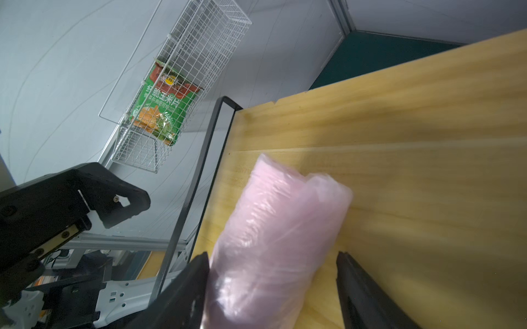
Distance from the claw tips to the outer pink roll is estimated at 2.4 centimetres.
